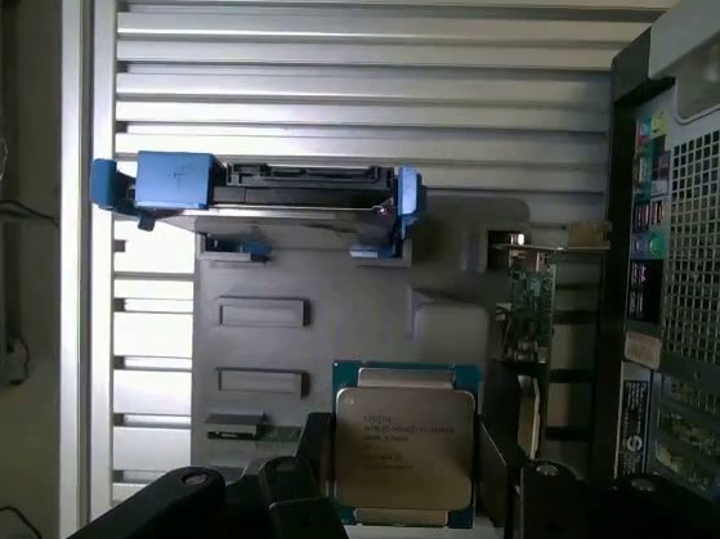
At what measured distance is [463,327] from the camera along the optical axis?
19.2 cm

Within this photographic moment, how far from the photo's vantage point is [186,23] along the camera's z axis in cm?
34.1

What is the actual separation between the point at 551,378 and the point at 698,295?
110 mm

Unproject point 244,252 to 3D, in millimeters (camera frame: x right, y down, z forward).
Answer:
(-72, -10, 315)

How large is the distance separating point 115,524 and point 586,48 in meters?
0.365

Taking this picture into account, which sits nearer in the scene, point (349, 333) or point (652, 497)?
point (652, 497)

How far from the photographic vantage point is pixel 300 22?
13.31 inches

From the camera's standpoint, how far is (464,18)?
13.19 inches

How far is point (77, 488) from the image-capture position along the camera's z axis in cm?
34.0

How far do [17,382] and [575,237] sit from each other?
1353mm

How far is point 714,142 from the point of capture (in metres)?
0.241

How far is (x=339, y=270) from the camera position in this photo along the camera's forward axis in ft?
1.084

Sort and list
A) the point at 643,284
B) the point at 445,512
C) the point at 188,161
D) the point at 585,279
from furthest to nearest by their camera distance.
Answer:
the point at 585,279, the point at 643,284, the point at 188,161, the point at 445,512

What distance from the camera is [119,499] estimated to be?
1.116 feet

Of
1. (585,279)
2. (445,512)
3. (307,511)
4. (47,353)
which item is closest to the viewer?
(307,511)

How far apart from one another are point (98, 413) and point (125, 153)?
179 mm

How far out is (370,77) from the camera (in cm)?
33.7

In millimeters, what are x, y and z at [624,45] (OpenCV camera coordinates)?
(171, -146, 331)

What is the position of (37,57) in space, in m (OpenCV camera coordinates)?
(-0.735, -0.486, 1.163)

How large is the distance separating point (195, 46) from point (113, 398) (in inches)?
9.60

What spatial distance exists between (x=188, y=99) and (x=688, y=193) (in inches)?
12.00

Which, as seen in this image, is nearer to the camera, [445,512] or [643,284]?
[445,512]
